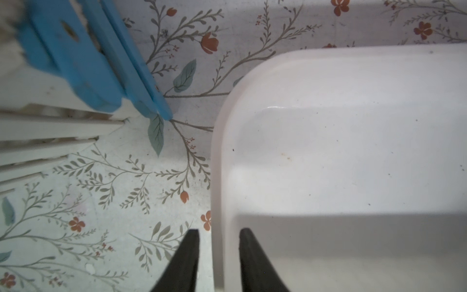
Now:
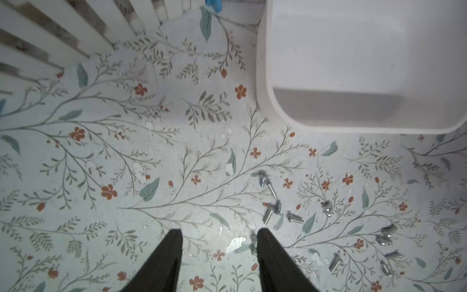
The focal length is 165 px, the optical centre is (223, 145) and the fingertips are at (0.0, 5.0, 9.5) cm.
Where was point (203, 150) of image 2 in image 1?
out of view
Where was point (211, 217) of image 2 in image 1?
out of view
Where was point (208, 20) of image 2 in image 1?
[159, 127]
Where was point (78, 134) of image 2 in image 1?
[8, 281]
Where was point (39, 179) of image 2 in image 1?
out of view
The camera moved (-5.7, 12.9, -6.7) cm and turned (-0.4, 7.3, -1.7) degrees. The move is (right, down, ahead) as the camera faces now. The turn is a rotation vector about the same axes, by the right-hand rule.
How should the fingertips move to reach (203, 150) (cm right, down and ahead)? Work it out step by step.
Match in image 1: out of view, so can't triangulate
Depth by eye ~ 21.6 cm
Right of the camera = (x - centre x) * depth / focal length = (203 - 223) * 21.6 / 165 = -2.6 cm
Down from the camera = (y - centre y) * depth / focal length = (150 - 145) * 21.6 / 165 = 0.7 cm
From the fingertips = (right, down, depth) - fingertips = (-2.6, 0.7, 21.6) - (0.0, 5.0, 9.5) = (-2.6, -4.3, 12.1) cm
Would the fingertips close on that exact spot? no
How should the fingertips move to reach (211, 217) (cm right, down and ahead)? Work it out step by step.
Match in image 1: out of view, so can't triangulate
Depth by eye ~ 22.0 cm
Right of the camera ~ -1.5 cm
Down from the camera ~ 9.1 cm
From the fingertips = (right, down, depth) - fingertips = (-1.5, 9.1, 22.0) - (0.0, 5.0, 9.5) = (-1.5, 4.1, 12.5) cm
Would the fingertips close on that exact spot? no
